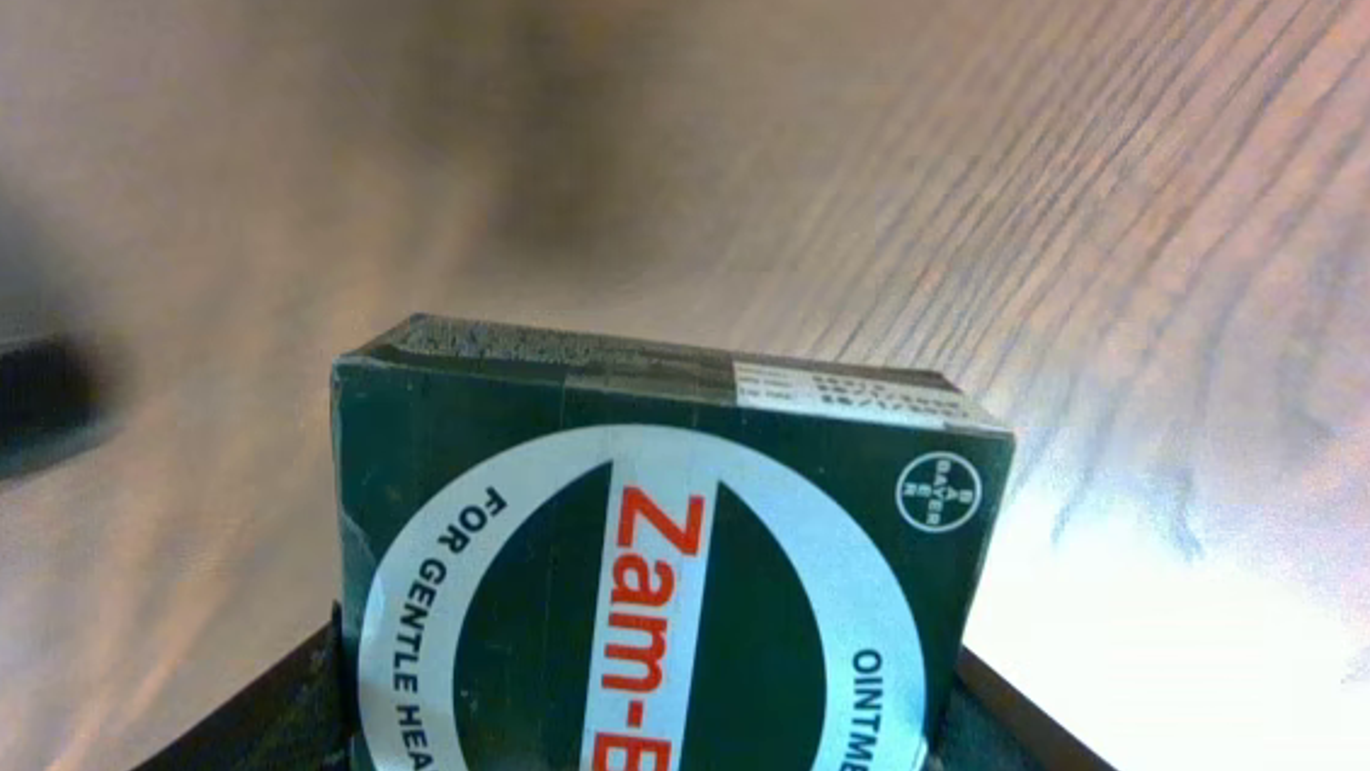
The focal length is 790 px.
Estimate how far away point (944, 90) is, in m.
0.17
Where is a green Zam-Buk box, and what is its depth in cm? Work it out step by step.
Position in the image: (668, 529)
Edge pixels: (345, 574), (978, 574)
Size in the image = 978 - 345 = 633 px
Actual size ≈ 5.9 cm
Distance from the camera = focal length · actual size / size in the image = 790 · 5.9 / 633 = 7.4 cm
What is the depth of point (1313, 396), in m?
0.17
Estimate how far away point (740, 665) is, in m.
0.07
